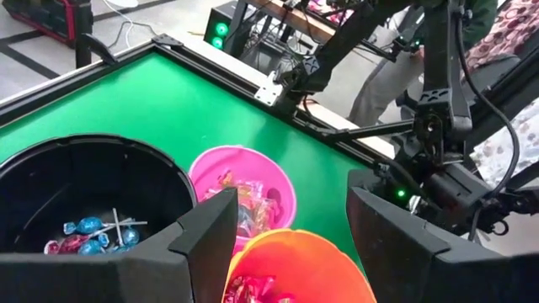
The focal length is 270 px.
How far should you strafe to line up with the pink bucket located at [249, 164]?
1. left: 4.4 cm
2. right: 4.4 cm
Answer: 1. left: 4.4 cm
The black bucket located at [82, 175] on the left side of the tool?
1. Yes
2. No
Answer: 1. Yes
Still short of the black bucket located at [82, 175] after the jaws advance 9.5 cm straight ahead?
1. Yes
2. No
Answer: 1. Yes
